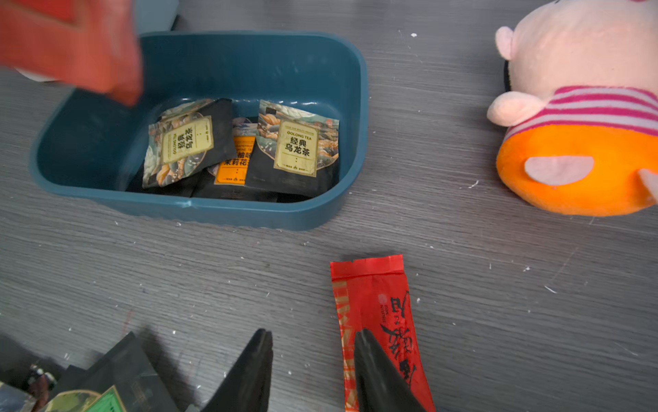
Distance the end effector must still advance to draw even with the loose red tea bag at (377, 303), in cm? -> 5.0cm
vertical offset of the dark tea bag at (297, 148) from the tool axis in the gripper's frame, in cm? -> 4.1cm up
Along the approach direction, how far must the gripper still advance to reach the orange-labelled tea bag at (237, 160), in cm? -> 13.1cm
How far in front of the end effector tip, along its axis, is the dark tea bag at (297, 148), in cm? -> 13.8cm
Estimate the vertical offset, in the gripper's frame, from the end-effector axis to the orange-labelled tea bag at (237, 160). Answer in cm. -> 3.3cm up
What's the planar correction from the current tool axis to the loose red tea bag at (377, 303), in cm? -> 3.9cm to the right and 3.6cm down
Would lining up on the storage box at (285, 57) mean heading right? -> no
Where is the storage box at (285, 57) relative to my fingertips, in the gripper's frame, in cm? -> 3.3cm to the left, 10.9cm up and 19.0cm forward
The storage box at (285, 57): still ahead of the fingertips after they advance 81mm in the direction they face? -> yes
